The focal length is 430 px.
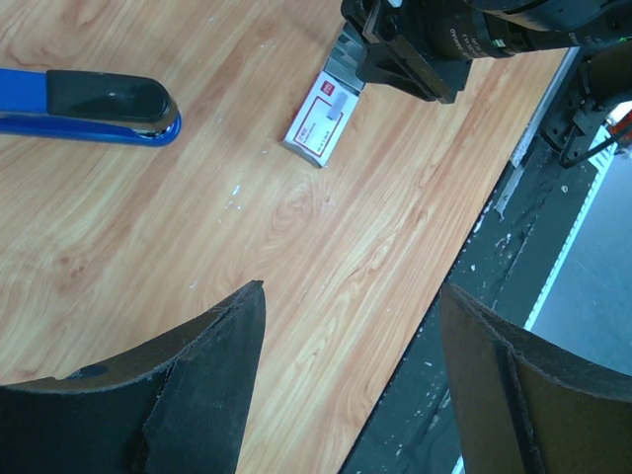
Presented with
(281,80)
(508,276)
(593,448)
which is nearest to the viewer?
(593,448)

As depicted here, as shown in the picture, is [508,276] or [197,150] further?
[508,276]

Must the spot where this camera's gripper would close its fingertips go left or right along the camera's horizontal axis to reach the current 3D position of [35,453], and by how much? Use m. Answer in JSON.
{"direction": "left", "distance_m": 0.043}

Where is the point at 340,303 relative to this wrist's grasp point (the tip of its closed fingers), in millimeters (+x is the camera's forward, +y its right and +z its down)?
(227, 9, 40)

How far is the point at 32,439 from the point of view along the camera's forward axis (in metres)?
0.048

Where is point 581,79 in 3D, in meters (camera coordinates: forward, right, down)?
(0.445, 0.293, -0.175)

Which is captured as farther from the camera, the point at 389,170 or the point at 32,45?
the point at 389,170

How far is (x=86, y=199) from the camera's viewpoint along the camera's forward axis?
0.306 m

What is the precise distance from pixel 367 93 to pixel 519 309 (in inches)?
10.95

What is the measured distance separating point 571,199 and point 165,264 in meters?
0.428

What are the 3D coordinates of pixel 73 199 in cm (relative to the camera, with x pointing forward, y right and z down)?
(30.4, -16.3, -2.5)

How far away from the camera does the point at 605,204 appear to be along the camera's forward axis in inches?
19.09

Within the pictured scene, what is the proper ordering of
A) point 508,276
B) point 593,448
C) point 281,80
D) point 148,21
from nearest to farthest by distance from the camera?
point 593,448, point 148,21, point 281,80, point 508,276

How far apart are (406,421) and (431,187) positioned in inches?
8.91

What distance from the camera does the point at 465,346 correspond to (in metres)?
0.112

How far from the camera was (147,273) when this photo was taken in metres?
0.322

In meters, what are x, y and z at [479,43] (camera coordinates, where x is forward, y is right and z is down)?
(0.219, 0.086, -0.102)

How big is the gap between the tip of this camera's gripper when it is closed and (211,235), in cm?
20.9

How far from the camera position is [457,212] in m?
0.414

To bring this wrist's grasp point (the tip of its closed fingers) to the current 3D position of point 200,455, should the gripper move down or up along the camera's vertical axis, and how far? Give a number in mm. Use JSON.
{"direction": "down", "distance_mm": 25}

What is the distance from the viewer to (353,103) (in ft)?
1.171

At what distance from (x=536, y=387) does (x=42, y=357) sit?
0.326 m

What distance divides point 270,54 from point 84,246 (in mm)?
198

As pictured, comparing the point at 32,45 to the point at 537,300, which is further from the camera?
the point at 537,300

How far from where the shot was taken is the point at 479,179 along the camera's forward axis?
42.1cm

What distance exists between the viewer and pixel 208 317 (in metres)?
0.110

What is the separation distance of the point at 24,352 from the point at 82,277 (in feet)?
0.193
